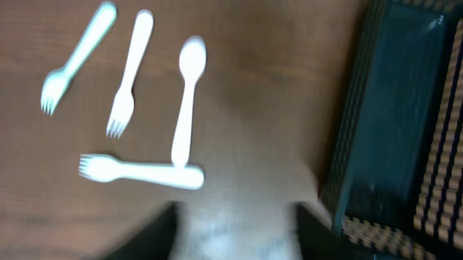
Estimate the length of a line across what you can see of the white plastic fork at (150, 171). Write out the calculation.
True size ≈ 16.0 cm
Endpoints: (79, 166), (203, 176)
Size in the image = sqrt((203 - 79)^2 + (176 - 166)^2) = 124 px
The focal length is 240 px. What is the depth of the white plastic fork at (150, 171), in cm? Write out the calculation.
Distance = focal length * true size / size in the image = 240 * 16.0 / 124 = 31.0 cm
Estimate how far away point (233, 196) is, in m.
0.29
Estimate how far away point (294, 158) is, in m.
0.29
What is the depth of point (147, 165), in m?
0.29
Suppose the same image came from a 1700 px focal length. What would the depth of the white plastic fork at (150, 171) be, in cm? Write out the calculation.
Distance = focal length * true size / size in the image = 1700 * 16.0 / 124 = 219.4 cm
